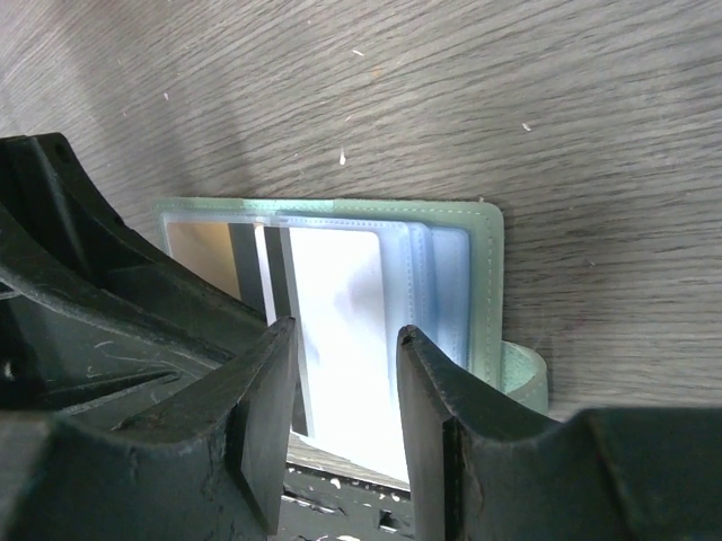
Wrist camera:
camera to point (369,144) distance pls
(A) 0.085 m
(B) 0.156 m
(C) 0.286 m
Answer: B
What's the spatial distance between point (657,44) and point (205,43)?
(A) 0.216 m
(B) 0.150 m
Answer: B
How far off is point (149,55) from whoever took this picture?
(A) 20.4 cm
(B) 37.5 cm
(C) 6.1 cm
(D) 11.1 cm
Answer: A
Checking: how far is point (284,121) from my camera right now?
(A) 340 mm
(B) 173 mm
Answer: B
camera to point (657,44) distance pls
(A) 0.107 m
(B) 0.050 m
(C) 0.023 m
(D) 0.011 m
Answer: A
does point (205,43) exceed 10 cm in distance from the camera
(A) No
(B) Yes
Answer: B
